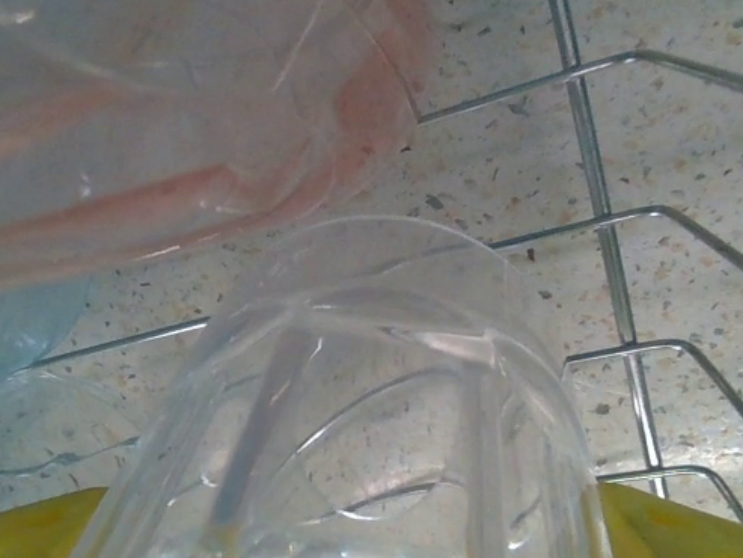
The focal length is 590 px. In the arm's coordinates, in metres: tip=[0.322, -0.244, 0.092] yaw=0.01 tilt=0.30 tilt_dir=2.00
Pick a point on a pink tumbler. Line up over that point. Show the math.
Pink tumbler: pixel (160, 156)
Spot straight below the gripper: (383, 369)
Gap right in the image ≈ -0.059 m
Gap up in the image ≈ 0.060 m
Image right, in the arm's axes = (cos(yaw), sin(yaw)) = (cos(0.01), sin(0.01)) = (1.000, 0.010)
Image up, in the arm's axes = (-sin(yaw), cos(yaw)) = (-0.010, 1.000)
Move = gap right × image right + gap up × image up = -0.059 × (1.000, 0.010) + 0.060 × (-0.010, 1.000) = (-0.060, 0.059) m
Target = tip + move = (0.322, -0.244) + (-0.060, 0.059) = (0.262, -0.185) m
Distance to move = √((-0.060)² + 0.059²) = 0.084 m
Lined up before the move (within 0.02 m)? 0.084 ≥ 0.02, so no
